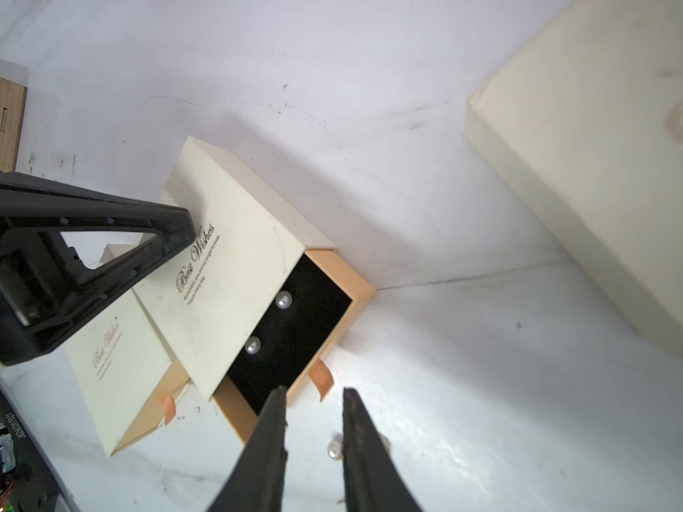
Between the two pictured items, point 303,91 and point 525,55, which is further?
point 303,91

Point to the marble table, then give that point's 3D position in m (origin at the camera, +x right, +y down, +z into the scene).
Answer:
(466, 377), at (0.052, 0.048, 0.130)

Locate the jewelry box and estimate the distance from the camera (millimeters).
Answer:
(239, 248), 130 millimeters

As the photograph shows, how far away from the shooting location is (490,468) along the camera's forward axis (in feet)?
0.418

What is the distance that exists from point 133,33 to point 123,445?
0.963 feet

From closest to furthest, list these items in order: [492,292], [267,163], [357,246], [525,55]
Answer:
[525,55]
[492,292]
[357,246]
[267,163]

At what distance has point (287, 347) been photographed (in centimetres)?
15.1

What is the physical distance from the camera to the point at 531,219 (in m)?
0.121

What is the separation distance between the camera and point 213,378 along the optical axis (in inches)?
5.33

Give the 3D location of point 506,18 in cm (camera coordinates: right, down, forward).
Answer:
(6.8, -9.1, 12.4)

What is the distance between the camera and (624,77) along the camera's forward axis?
3.28 inches

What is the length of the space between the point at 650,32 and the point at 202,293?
176 mm

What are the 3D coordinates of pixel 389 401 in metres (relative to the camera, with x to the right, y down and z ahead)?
(0.022, 0.065, 0.142)

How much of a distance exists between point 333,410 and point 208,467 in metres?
0.106

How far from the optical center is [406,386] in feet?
0.457

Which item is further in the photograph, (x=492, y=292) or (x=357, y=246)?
(x=357, y=246)

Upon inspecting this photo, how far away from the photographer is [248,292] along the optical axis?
5.03 inches

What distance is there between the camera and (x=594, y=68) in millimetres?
85

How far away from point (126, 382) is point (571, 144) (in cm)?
23.2
